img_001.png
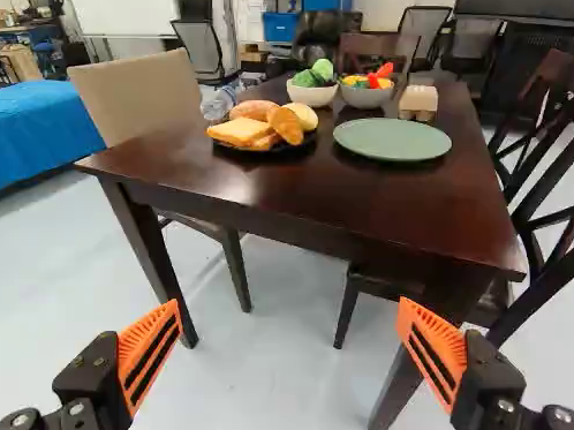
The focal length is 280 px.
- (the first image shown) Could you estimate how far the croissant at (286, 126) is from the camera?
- approx. 23.1 inches
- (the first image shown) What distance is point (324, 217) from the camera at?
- approx. 16.1 inches
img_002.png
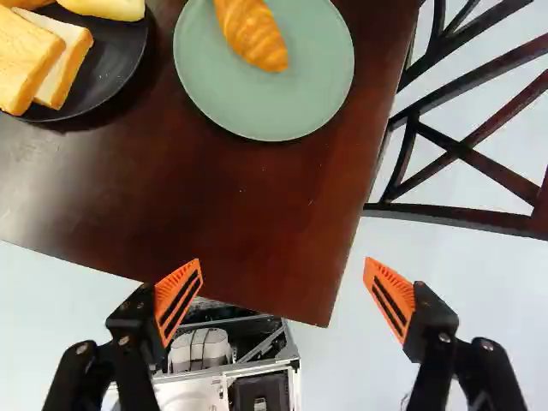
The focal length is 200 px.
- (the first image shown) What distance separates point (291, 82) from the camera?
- approx. 34.7 inches
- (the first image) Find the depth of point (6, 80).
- approx. 181.7 inches
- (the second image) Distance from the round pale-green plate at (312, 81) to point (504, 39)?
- approx. 73.0 inches
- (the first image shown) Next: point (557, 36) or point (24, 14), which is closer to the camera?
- point (557, 36)
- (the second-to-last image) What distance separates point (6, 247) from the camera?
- approx. 55.3 inches
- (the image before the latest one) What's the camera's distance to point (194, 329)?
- approx. 37.0 inches
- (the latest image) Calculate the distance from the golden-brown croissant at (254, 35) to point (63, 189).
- approx. 13.0 inches
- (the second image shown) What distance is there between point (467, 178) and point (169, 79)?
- approx. 59.0 inches
